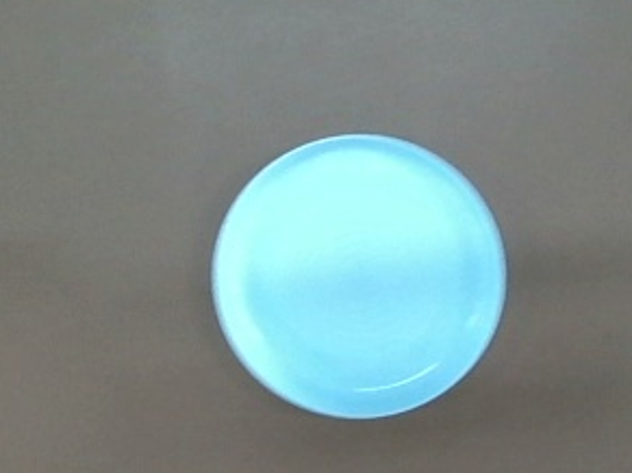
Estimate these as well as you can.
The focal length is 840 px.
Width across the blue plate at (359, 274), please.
188 millimetres

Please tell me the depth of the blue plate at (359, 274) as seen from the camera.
549 millimetres

